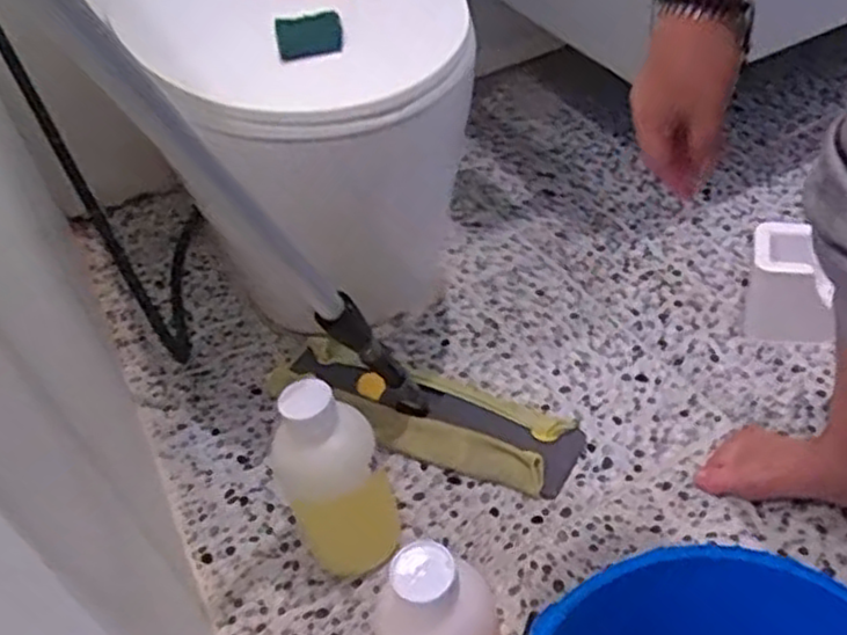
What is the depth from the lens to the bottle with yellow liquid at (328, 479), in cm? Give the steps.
Opposite edges: (298, 379), (363, 575)
Real size across the view ≈ 20.0 cm
Size in pixels = √((363 - 298)² + (575 - 379)²) = 206 px
Focal length ≈ 820 px
Distance = focal length · real size / size in pixels = 820 · 20.0 / 206 = 79.6 cm
